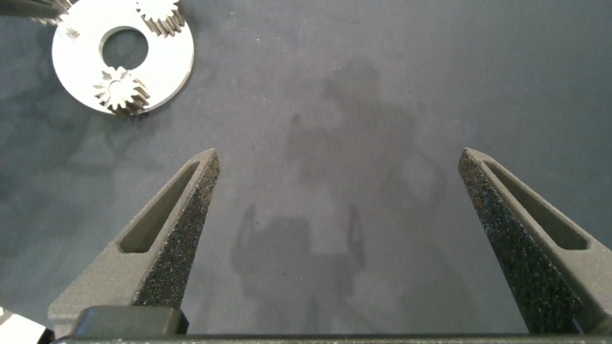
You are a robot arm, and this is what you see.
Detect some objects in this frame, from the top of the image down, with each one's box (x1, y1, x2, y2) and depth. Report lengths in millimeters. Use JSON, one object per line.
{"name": "round metal plate", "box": [52, 0, 194, 114], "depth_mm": 312}
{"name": "silver metal gear", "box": [94, 67, 150, 116], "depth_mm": 300}

